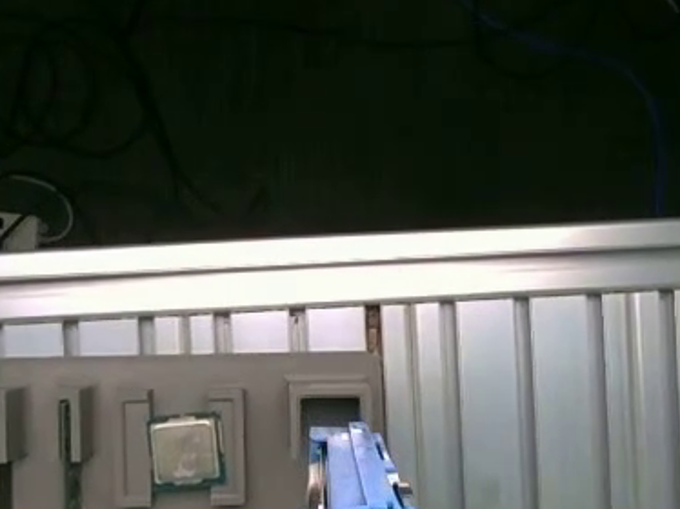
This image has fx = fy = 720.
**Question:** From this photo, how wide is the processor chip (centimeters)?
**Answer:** 3.5 cm.

